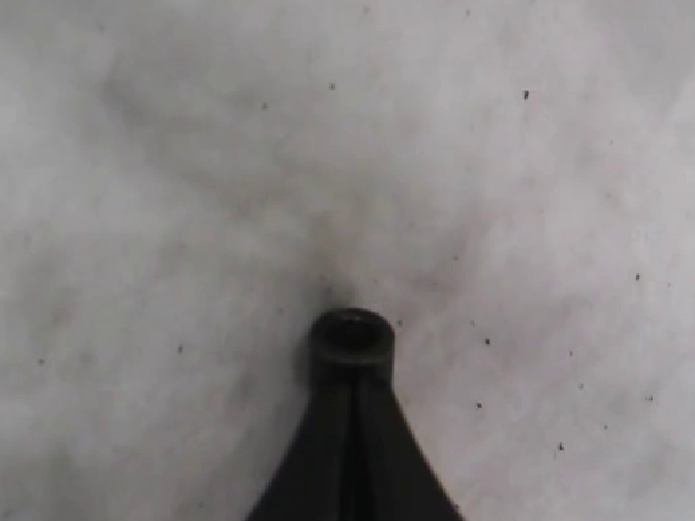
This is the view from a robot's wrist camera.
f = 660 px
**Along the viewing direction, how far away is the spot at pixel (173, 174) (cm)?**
11.8 centimetres.

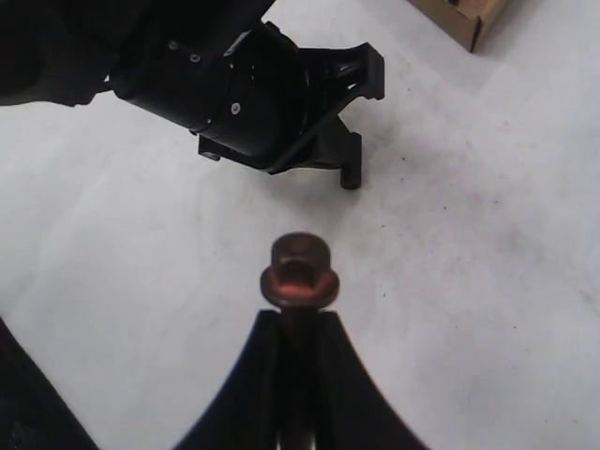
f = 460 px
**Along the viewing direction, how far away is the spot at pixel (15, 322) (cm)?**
39.6 centimetres.

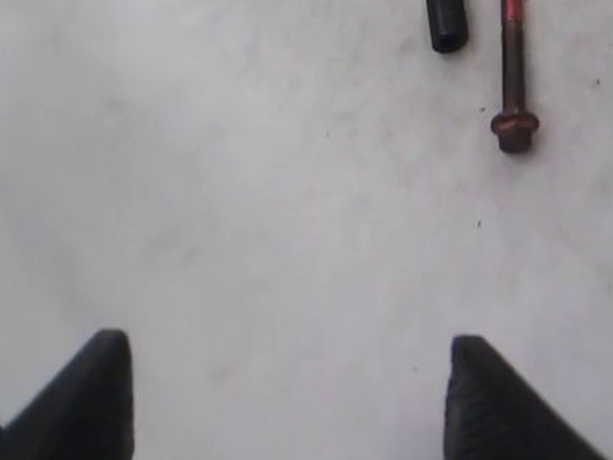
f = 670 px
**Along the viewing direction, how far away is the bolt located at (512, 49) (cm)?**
25.4 centimetres.

